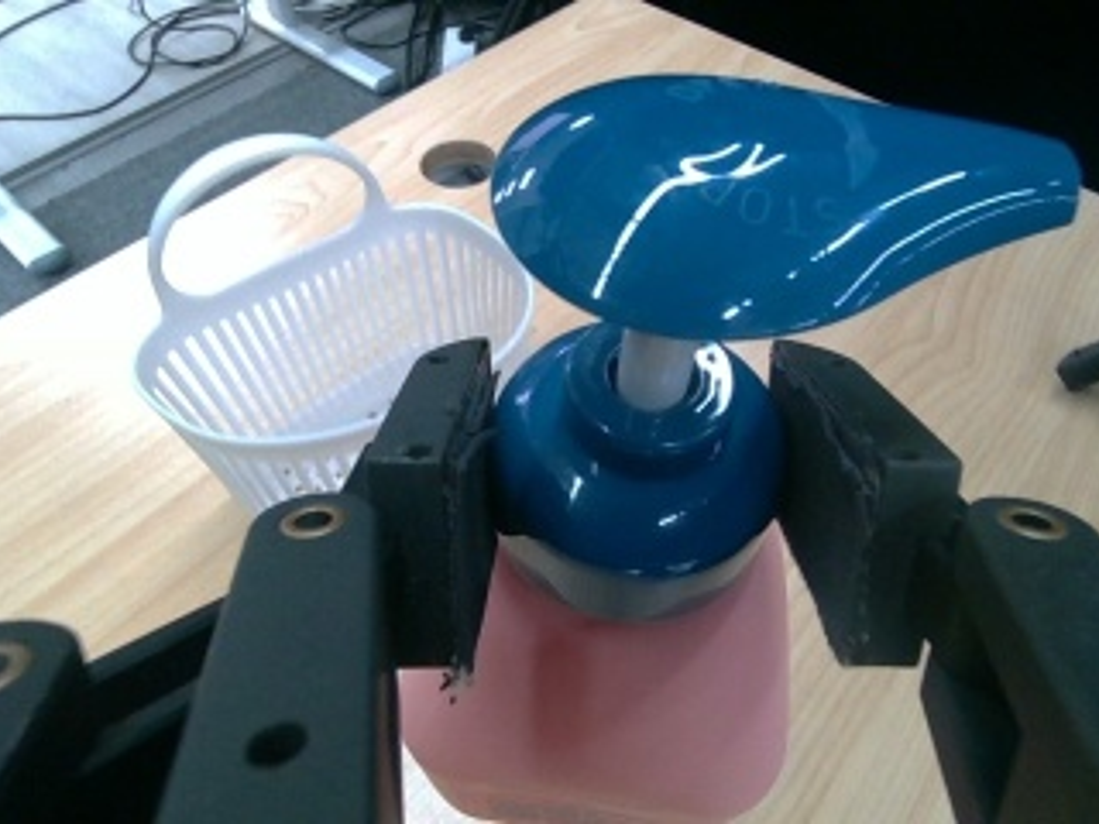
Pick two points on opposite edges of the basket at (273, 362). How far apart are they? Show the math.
Real size ≈ 13.0 cm
Opposite edges: (153, 404), (438, 206)
Size in pixels = √((438 − 153)² + (404 − 206)²) = 347 px
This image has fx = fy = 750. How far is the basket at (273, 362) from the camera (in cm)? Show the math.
Distance from the camera = focal length × real size ÷ size in pixels = 750 × 13.0 ÷ 347 = 28.1 cm
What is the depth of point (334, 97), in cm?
160.7
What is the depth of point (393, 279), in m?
0.318
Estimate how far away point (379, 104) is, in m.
1.594
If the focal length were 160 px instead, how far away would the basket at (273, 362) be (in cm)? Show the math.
Distance from the camera = focal length × real size ÷ size in pixels = 160 × 13.0 ÷ 347 = 6.0 cm
